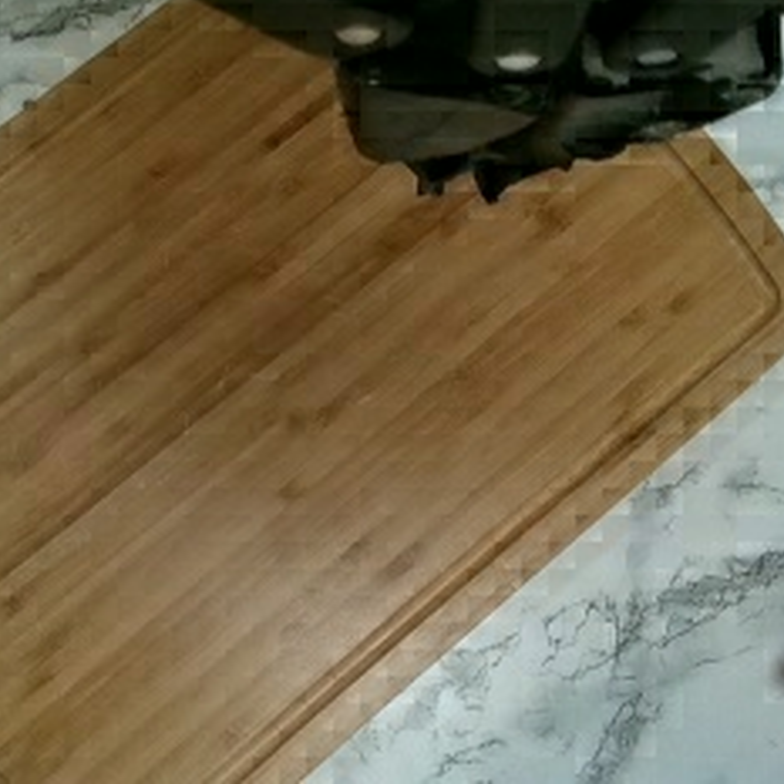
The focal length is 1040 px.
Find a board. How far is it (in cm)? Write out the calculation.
Location: (227, 432)
Edge pixels: (40, 103), (453, 639)
Apparent size = √((453 − 40)² + (639 − 103)²) = 677 px
True size ≈ 29.3 cm
Distance from the camera = focal length × true size ÷ apparent size = 1040 × 29.3 ÷ 677 = 45.0 cm
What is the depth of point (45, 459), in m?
0.433
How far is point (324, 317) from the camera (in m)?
0.441
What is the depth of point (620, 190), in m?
0.449
